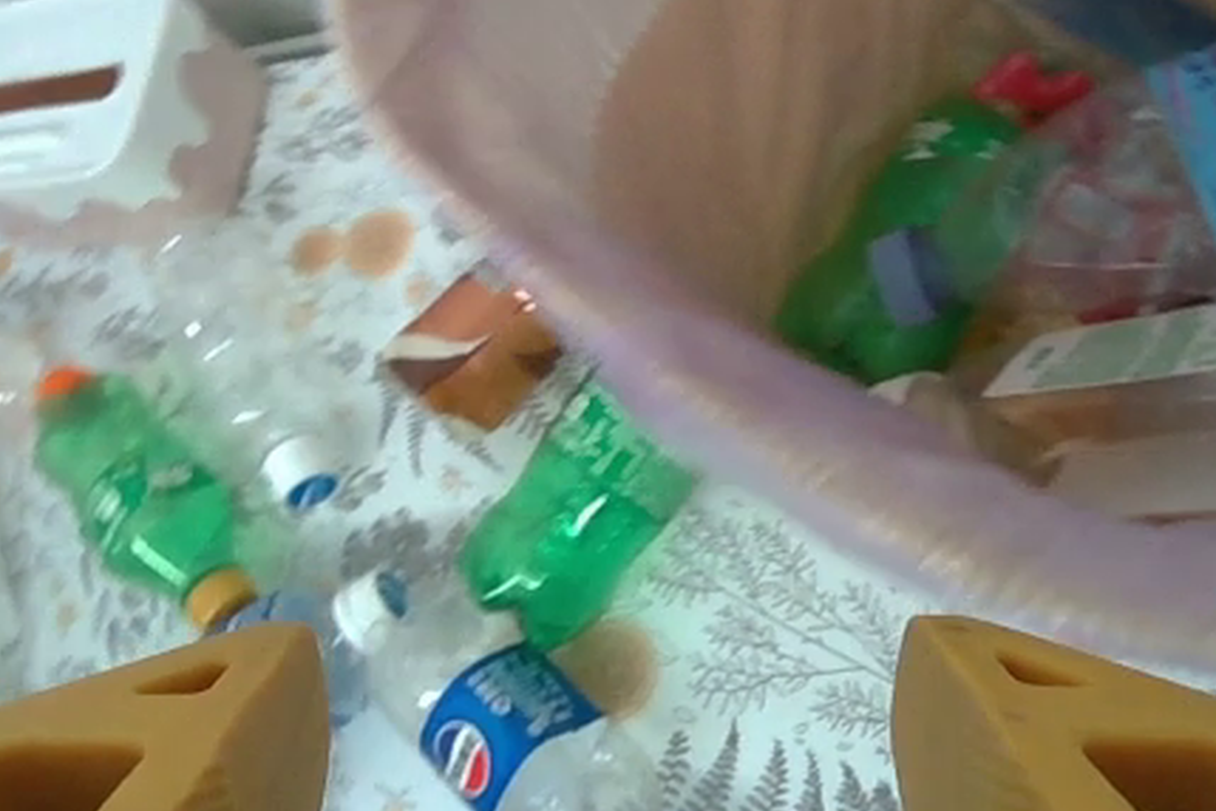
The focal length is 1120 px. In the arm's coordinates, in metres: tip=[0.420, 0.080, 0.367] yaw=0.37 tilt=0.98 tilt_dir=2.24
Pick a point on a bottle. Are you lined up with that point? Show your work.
Bottle: pixel (522, 744)
Where the gripper would land if lowered straight down: (1008, 778)
Offset right in the image ≈ -0.160 m
Offset up in the image ≈ 0.012 m
Image right, in the arm's axes = (cos(yaw), sin(yaw)) = (cos(0.37), sin(0.37)) = (0.932, 0.362)
Image up, in the arm's axes = (-sin(yaw), cos(yaw)) = (-0.362, 0.932)
Move = offset right × image right + offset up × image up = -0.160 × (0.932, 0.362) + 0.012 × (-0.362, 0.932) = (-0.153, -0.047) m
Goal = tip + move = (0.420, 0.080) + (-0.153, -0.047) = (0.267, 0.033) m
Length of the move = √((-0.153)² + (-0.047)²) = 0.160 m
Lined up (within 0.02 m)? 0.160 ≥ 0.02, so no
